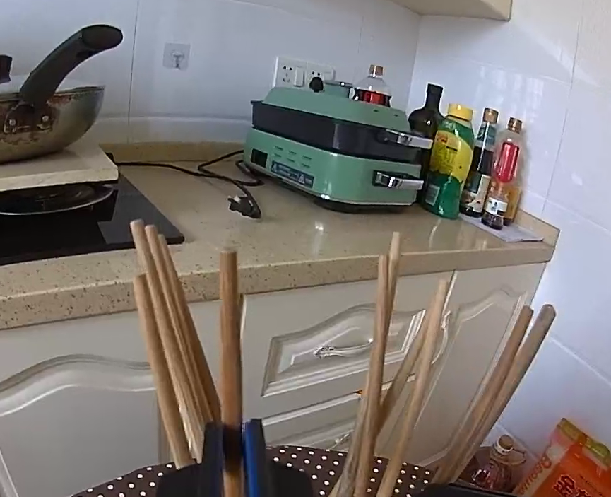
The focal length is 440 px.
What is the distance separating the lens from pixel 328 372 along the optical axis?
0.643 m

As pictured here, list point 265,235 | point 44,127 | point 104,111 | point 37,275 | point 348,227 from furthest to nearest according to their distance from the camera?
point 104,111, point 348,227, point 265,235, point 44,127, point 37,275

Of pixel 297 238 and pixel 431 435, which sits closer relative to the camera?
pixel 297 238

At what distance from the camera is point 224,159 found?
99.8 cm

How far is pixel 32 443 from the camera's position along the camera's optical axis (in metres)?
0.398

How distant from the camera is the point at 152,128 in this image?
35.86 inches

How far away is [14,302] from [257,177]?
59.4 centimetres

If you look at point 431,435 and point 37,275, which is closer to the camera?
point 37,275

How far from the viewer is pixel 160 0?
80.5cm

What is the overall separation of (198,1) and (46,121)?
1.929 feet

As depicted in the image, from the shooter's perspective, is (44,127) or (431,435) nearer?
(44,127)

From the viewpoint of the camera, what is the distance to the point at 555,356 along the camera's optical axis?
3.068 feet

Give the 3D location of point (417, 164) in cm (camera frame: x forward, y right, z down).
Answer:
(77.0, 20.7, -15.7)

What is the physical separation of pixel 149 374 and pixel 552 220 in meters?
0.953

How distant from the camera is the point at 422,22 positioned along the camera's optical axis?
1191 mm

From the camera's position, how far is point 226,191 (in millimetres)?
741

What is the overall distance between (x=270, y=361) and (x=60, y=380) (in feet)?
0.896

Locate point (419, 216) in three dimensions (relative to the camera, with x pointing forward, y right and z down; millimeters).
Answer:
(851, 230, -68)

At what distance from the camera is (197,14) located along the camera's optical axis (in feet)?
2.828

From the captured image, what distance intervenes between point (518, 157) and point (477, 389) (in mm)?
593

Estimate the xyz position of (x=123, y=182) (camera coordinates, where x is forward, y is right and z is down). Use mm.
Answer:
(696, -307, -123)

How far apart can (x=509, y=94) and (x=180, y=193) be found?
868mm

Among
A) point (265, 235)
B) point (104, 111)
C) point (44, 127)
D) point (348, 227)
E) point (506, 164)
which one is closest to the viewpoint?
point (44, 127)
